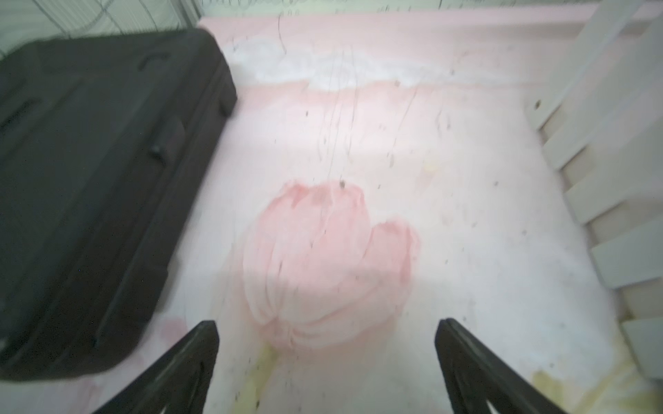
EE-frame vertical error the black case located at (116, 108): 0.072 m up
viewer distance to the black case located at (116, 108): 0.141 m
